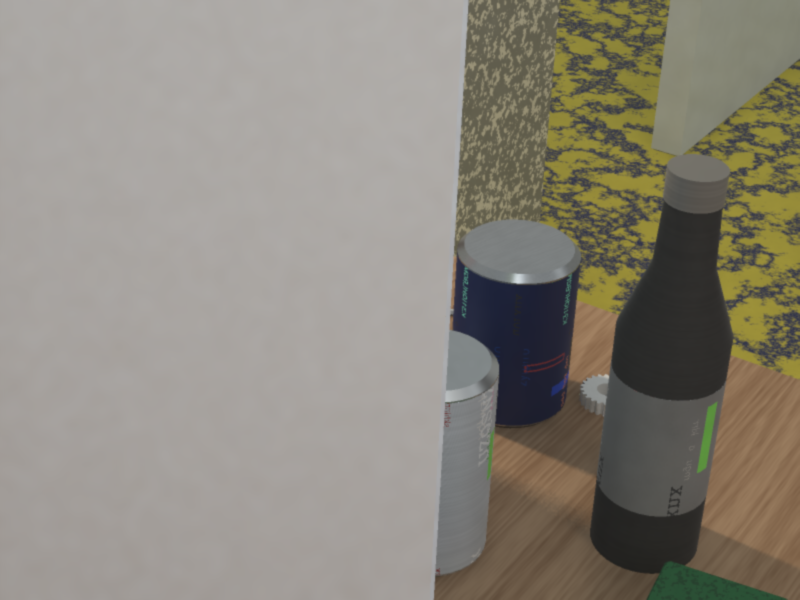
Q1. Distance from camera to the can near (520, 312) minus distance to point (393, 187): what is it? Roughly is fine.
A1. I'd say 0.38 meters.

Q2. How far back is point (735, 200) relative to point (542, 237), as seen by the camera? Roughly is fine.
A2. Looks like 1.90 meters.

Q3. Tell me if point (351, 171) is nearer to the camera than 1 meter.
A3. yes

Q4. Depth estimate for the bottle near (666, 382), please. Roughly is fine.
A4. Depth: 0.77 meters.

Q5. Judging from the image, how far is the bottle near (666, 382) from the can near (520, 312)? Roughly is fine.
A5. Straight line: 0.15 meters.

Q6. Work out how far point (476, 220) is from the camera's viewpoint. Roughly is fine.
A6. Close to 2.36 meters.

Q7. How far into the scene is point (548, 319), counting from the camera? Roughly is fine.
A7. Roughly 0.91 meters.

Q8. Could you estimate how far point (670, 135) is from the camera? Roughly is fine.
A8. It's 2.96 meters away.

